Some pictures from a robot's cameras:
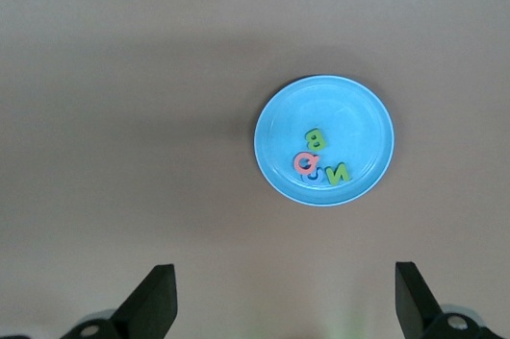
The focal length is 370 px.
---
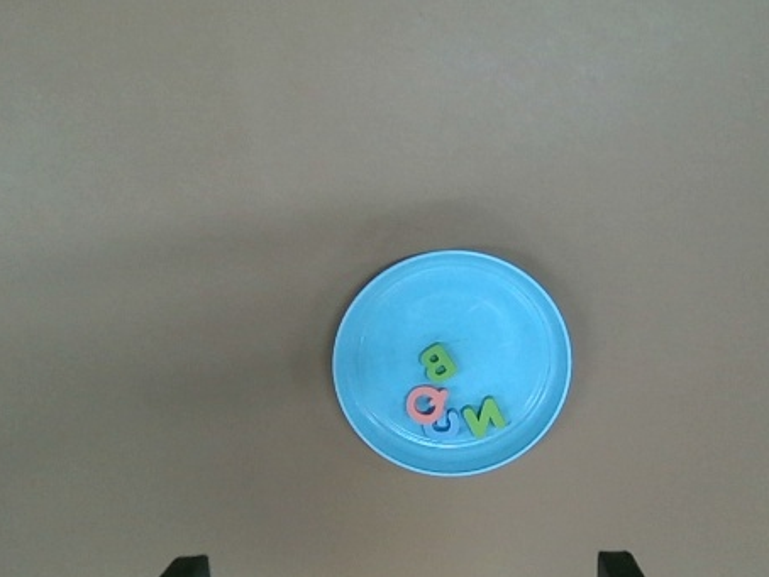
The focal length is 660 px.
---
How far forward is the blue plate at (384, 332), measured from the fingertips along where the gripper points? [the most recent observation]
39.3 centimeters along the approach axis.
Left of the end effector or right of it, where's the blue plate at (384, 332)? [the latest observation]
I'm going with left.
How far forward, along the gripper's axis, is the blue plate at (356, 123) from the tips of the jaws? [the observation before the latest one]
Estimated 38.0 centimeters.
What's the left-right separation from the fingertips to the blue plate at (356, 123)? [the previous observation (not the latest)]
Estimate: 8.1 centimeters right.
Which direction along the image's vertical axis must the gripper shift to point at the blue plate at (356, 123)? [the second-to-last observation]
It's up.
